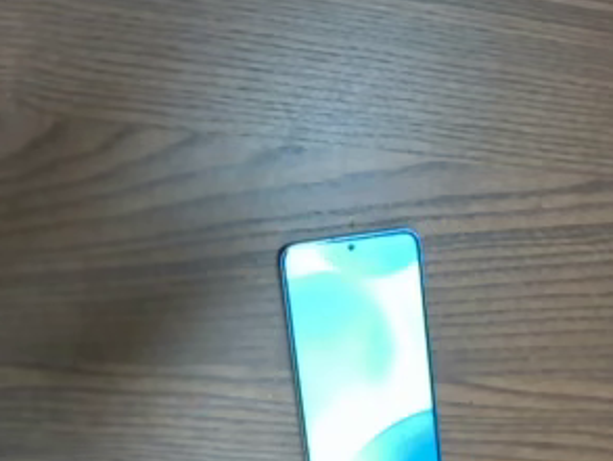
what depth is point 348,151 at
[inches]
14

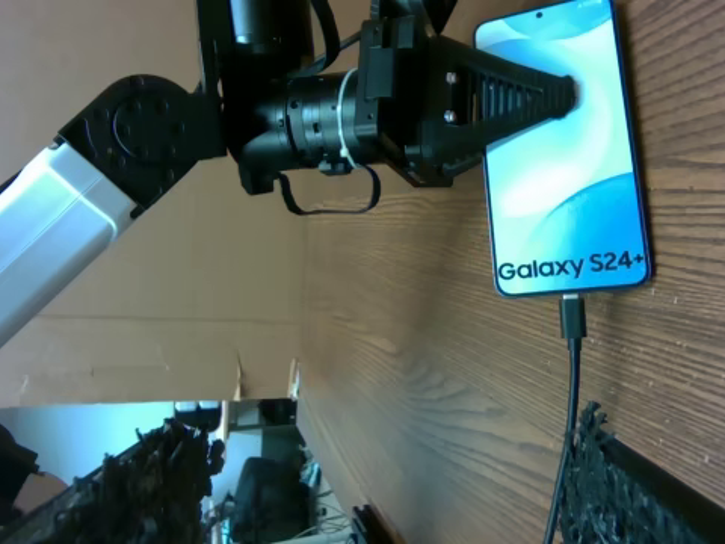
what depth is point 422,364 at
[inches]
18

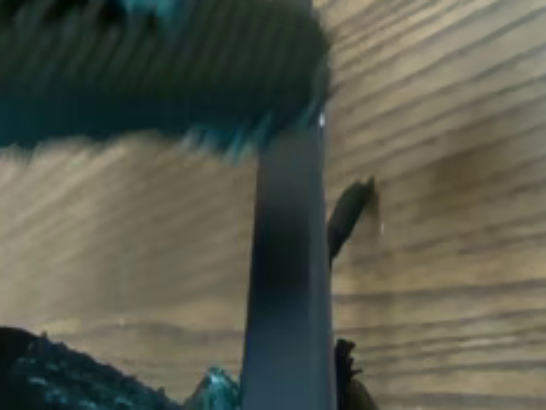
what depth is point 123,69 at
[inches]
3

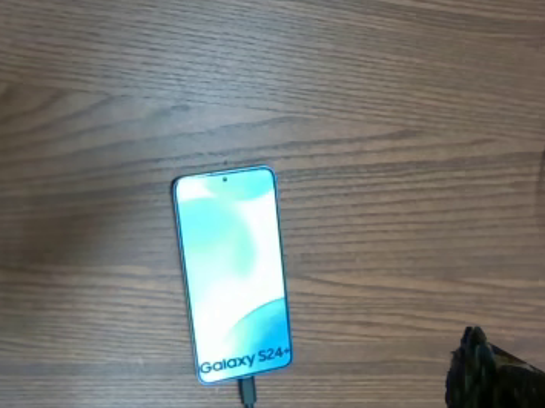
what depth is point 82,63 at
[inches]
13

